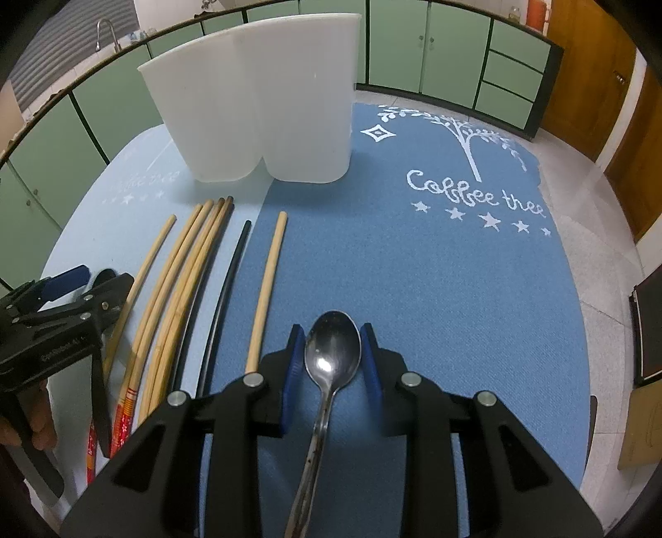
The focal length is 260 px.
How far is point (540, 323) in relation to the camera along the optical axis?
0.389 feet

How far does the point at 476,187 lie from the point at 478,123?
1570 mm

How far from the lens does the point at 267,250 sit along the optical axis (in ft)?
0.503

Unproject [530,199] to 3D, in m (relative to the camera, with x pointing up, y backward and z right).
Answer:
(0.064, -0.171, 0.179)

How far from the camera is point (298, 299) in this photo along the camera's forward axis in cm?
13.6

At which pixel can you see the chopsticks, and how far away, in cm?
(179, 289), 13.8 cm

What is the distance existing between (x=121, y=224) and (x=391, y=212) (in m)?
0.245

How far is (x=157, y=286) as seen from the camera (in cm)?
14.1

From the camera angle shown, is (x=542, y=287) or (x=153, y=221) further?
(x=153, y=221)

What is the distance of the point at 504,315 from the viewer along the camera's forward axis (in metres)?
0.124

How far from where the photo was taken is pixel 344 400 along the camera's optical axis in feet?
0.357

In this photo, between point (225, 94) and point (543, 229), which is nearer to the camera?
point (225, 94)

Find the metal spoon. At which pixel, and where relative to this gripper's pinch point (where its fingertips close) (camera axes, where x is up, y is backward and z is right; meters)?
(331,352), offset (-0.001, 0.016, -0.001)

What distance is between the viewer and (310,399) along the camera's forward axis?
0.109m

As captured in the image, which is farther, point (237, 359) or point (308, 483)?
point (237, 359)

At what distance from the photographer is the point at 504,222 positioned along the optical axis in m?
0.158

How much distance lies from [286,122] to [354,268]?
0.099 m

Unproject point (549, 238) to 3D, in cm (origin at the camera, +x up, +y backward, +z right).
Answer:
(2.6, -14.9, 17.7)

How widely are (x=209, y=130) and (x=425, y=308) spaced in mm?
183
